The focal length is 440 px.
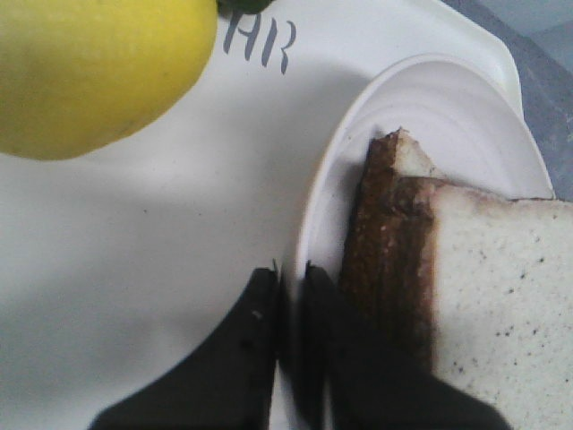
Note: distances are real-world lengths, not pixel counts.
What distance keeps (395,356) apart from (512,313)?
88mm

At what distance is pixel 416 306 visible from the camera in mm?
123

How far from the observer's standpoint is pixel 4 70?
0.112 meters

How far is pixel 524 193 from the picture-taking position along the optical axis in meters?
0.223

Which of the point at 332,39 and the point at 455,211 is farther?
the point at 332,39

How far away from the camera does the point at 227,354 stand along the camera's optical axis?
0.074 metres

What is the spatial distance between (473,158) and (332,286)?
0.454 ft

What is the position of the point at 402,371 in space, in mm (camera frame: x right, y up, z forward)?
(17, -27, 67)

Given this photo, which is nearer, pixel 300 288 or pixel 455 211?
pixel 300 288

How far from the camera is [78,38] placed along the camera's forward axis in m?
0.115

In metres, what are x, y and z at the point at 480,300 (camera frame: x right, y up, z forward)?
(0.058, -0.032, 0.133)

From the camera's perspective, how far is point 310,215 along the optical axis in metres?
0.115

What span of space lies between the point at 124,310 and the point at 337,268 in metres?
0.081

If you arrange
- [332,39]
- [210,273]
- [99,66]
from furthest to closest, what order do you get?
[332,39] → [210,273] → [99,66]

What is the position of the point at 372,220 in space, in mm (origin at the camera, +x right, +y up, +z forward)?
(28, -9, 146)

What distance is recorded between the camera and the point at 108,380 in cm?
15.9

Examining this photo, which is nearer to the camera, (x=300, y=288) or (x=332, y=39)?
(x=300, y=288)

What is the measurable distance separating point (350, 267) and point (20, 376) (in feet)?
0.371

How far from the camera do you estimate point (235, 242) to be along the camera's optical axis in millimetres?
200

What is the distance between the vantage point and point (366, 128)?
6.46 inches

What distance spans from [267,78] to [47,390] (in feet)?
0.533

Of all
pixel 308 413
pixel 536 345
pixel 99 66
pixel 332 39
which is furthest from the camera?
pixel 332 39
